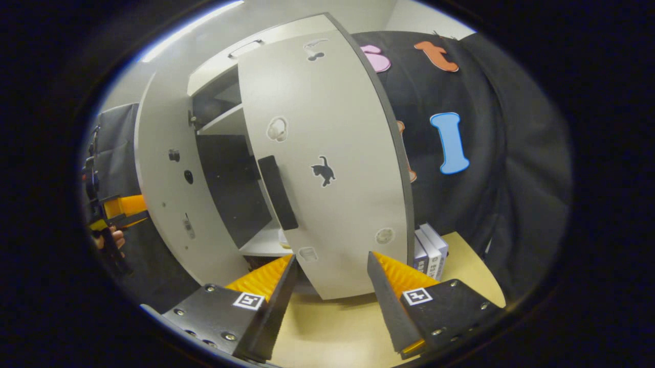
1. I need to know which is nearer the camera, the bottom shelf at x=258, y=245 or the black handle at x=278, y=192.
the black handle
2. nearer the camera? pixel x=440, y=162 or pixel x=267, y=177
pixel x=267, y=177
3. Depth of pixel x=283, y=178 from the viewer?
0.296 m
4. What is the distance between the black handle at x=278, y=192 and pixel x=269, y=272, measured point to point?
0.184 m
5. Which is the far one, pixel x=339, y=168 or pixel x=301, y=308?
pixel x=301, y=308
